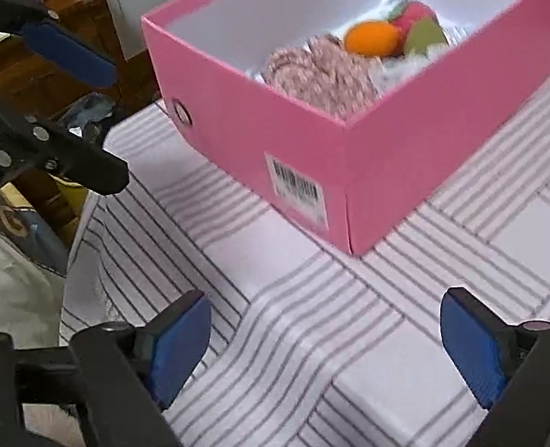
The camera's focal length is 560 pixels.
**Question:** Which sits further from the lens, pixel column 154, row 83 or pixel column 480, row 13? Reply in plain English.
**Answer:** As for pixel column 480, row 13 and pixel column 154, row 83, the farther away is pixel column 154, row 83.

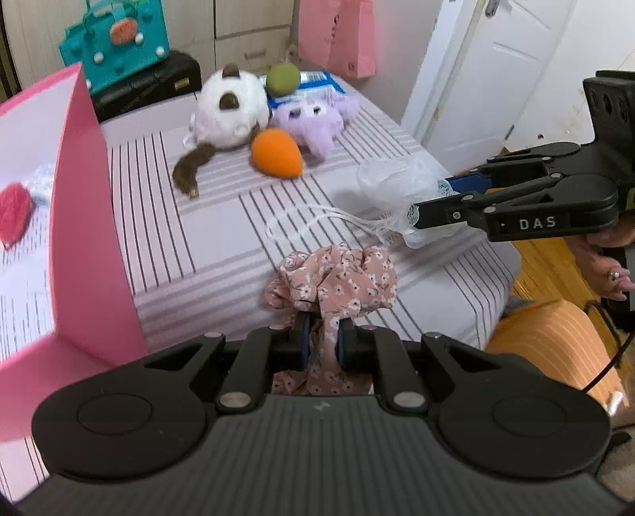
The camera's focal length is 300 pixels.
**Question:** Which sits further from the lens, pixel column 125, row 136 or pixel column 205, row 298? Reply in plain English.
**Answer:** As for pixel column 205, row 298 and pixel column 125, row 136, the farther away is pixel column 125, row 136.

